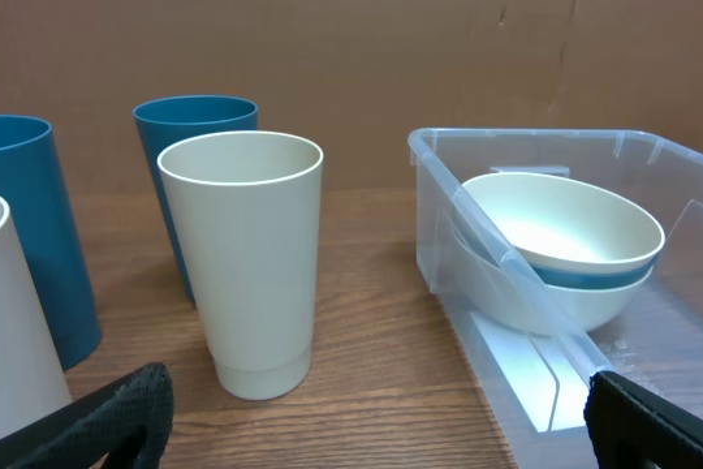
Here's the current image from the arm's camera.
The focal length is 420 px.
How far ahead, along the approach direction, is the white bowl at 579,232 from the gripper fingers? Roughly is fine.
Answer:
Around 302 mm.
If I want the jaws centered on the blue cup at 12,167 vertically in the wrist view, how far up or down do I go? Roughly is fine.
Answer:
Up: 4 mm.
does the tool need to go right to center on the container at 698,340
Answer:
Yes.
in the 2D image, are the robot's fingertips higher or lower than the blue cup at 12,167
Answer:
Lower.
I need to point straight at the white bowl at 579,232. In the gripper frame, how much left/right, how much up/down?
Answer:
Right: 193 mm, down: 106 mm.
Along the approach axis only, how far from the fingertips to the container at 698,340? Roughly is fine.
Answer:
Around 219 mm.
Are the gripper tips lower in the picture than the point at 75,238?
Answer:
Yes.
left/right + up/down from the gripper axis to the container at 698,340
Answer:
Right: 277 mm, down: 172 mm.
